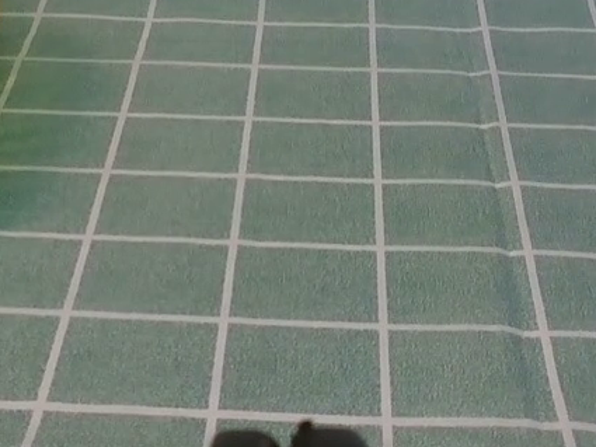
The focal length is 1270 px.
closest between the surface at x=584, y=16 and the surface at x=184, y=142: the surface at x=184, y=142
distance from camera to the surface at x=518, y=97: 480 millimetres
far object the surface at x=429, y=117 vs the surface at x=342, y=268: the surface at x=429, y=117
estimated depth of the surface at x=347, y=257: 396 millimetres
